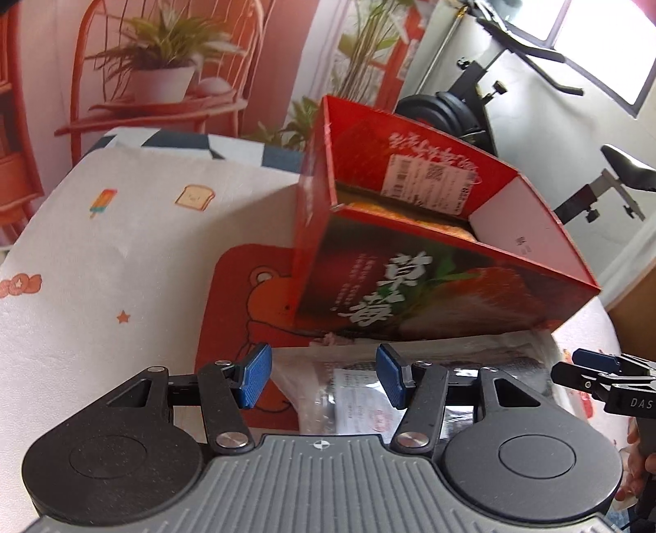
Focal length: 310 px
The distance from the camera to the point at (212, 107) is 24 inches.
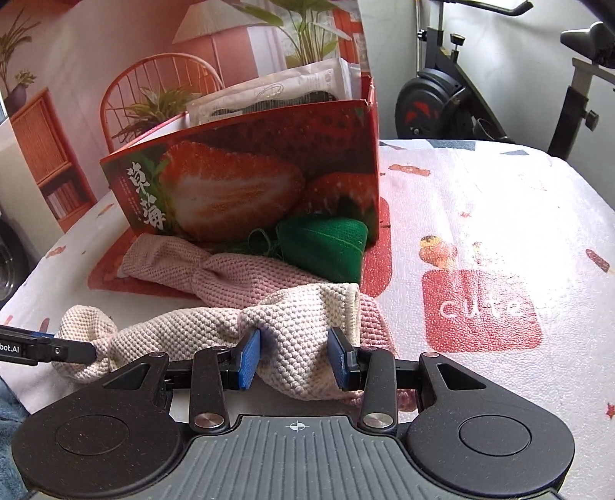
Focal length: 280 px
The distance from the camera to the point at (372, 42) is 39 inches.
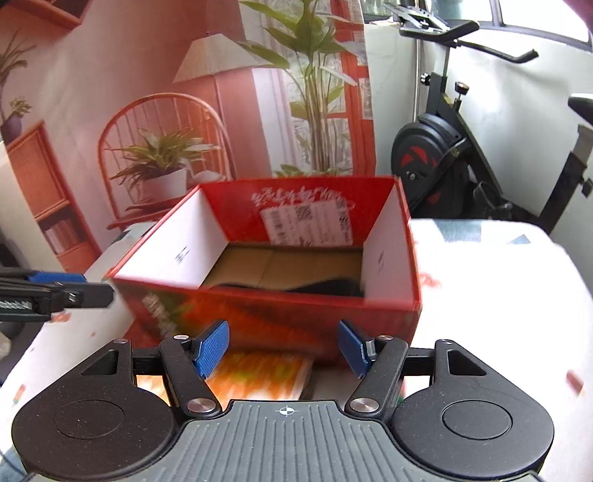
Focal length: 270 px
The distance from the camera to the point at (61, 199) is 27 inches.
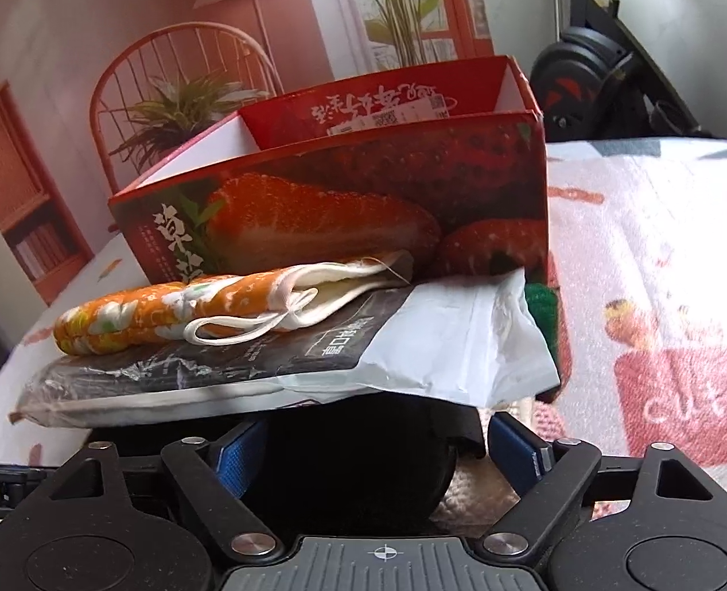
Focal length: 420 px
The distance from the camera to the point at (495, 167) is 8 inches.
